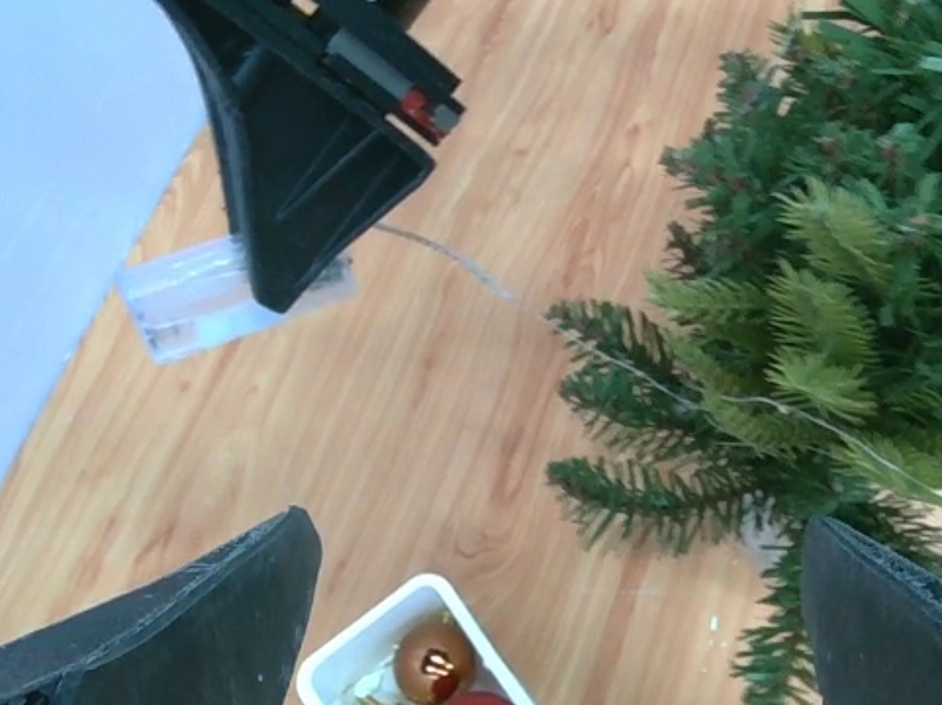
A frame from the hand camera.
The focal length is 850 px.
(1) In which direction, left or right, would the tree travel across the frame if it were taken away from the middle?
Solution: right
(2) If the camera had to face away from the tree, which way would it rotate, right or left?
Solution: left
